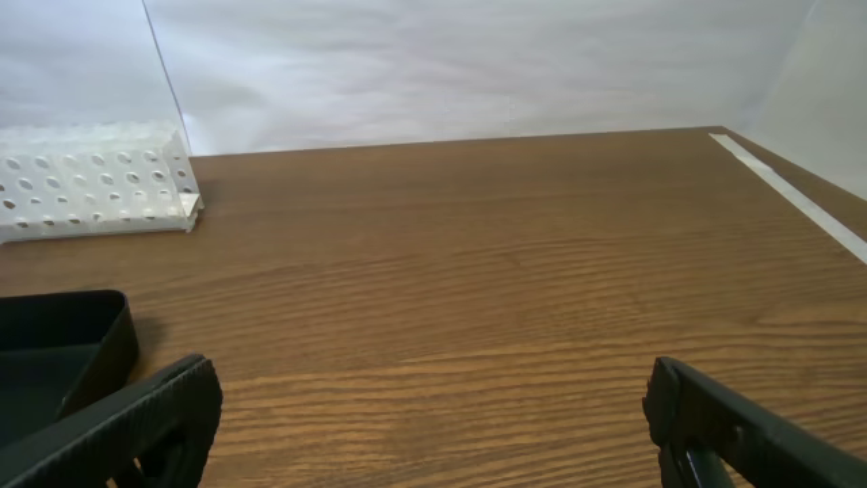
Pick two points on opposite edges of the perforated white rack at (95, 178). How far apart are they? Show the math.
True size ≈ 10.2 cm
Opposite edges: (95, 125), (102, 233)
Size in pixels = sqrt((102 - 95)^2 + (233 - 125)^2) = 108 px
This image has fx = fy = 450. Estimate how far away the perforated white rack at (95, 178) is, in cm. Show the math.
Distance = focal length * true size / size in pixels = 450 * 10.2 / 108 = 42.5 cm
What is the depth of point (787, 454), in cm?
6.2
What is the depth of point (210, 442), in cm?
9.7
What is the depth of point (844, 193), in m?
0.511
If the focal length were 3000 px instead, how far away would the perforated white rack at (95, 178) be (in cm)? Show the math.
Distance = focal length * true size / size in pixels = 3000 * 10.2 / 108 = 283.3 cm
